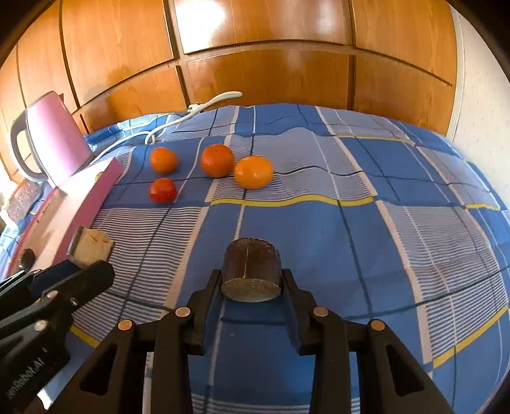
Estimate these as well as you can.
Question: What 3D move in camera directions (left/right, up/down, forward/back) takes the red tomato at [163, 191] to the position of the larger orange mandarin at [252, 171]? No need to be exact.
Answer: 0.09 meters to the right, 0.02 meters up and 0.00 meters back

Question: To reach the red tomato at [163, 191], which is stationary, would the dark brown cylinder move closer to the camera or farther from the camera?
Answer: farther

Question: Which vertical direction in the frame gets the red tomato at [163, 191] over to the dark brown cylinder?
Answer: down

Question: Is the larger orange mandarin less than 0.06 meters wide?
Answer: yes

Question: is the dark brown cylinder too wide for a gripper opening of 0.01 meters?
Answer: yes

